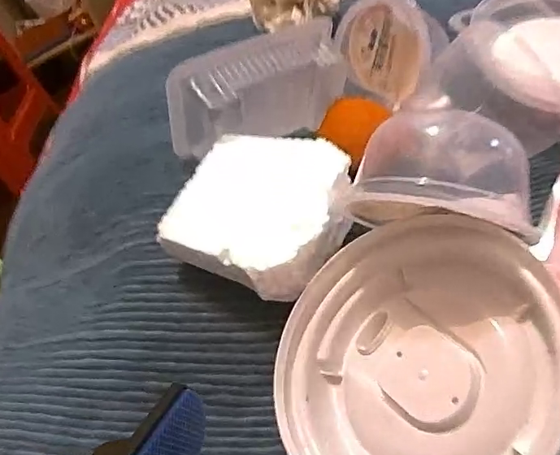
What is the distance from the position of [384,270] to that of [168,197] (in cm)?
11.9

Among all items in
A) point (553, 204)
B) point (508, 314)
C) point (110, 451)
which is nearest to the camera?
point (110, 451)

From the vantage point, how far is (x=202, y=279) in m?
0.195

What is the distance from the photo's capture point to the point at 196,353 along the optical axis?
0.179 m

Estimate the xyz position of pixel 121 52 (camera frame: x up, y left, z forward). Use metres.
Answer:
(0.151, 0.146, 0.410)

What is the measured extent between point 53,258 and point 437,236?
0.642ft

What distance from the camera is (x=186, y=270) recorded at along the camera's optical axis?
200mm

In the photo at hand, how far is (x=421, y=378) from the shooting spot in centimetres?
13.9

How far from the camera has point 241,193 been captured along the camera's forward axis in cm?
18.5

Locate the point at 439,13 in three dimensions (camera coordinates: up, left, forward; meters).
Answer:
(0.146, -0.100, 0.303)

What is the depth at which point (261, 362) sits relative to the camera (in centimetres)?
17.2

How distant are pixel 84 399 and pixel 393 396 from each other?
11.6 cm

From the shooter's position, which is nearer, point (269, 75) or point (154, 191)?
point (269, 75)

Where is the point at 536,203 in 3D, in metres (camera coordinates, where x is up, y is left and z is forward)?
(0.010, -0.100, 0.179)

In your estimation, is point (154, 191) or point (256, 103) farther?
point (154, 191)

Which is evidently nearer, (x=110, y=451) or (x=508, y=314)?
(x=110, y=451)

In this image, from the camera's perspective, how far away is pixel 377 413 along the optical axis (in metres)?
0.145

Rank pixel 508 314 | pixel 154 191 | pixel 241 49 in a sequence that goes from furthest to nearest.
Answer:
1. pixel 154 191
2. pixel 241 49
3. pixel 508 314

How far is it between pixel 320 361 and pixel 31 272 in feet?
0.582

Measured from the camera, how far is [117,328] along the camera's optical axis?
7.52 inches

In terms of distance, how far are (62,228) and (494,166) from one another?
220 millimetres

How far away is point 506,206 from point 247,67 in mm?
128

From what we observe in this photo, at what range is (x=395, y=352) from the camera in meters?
0.149
